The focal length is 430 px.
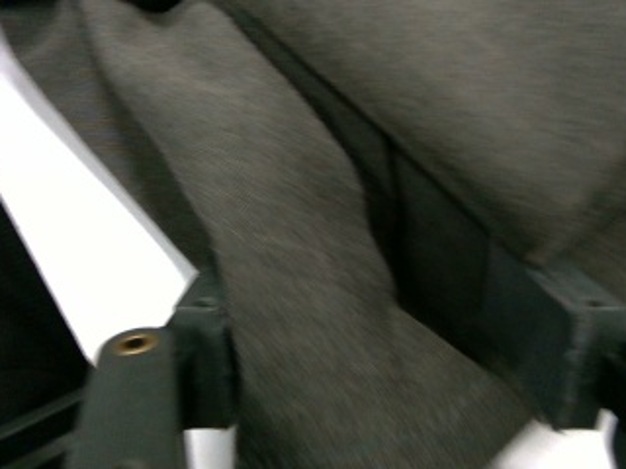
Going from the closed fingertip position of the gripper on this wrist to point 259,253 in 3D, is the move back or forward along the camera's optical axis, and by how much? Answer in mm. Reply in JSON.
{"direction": "back", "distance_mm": 26}

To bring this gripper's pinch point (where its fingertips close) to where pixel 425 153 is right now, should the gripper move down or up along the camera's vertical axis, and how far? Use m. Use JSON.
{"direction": "up", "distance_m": 0.024}

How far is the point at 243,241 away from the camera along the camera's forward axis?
0.282 ft

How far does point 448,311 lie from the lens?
0.319ft

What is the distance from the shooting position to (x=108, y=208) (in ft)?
0.414

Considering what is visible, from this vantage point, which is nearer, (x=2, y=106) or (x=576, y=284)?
(x=576, y=284)

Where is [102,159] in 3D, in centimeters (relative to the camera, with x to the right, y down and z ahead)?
(-6.2, -2.2, 12.8)

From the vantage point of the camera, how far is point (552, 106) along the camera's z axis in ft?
0.280

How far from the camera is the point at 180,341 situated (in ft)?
0.228

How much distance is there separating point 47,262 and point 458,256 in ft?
0.391

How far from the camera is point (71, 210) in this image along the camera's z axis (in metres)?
0.137

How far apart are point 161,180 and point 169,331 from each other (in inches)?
2.36

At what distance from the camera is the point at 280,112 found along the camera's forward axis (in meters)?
0.106

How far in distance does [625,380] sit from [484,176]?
0.141 feet

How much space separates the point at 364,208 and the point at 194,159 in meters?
0.040

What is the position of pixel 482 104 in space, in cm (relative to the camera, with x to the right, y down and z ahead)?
(3.6, -2.7, 8.7)

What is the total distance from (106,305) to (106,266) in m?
0.014

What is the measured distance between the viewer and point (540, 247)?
0.081 meters

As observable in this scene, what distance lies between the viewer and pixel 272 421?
7.5cm

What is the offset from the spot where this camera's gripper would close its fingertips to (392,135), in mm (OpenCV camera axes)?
(3, -29, -14)

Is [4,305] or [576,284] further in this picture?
[4,305]

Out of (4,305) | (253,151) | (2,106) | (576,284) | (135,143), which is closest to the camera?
(576,284)

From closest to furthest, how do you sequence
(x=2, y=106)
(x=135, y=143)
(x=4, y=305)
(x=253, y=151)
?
(x=253, y=151), (x=135, y=143), (x=2, y=106), (x=4, y=305)

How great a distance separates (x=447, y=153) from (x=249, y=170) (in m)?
0.042

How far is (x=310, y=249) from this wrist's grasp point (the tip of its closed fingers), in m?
0.029

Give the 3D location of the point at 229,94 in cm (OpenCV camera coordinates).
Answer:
(-2.1, -3.6, 10.9)
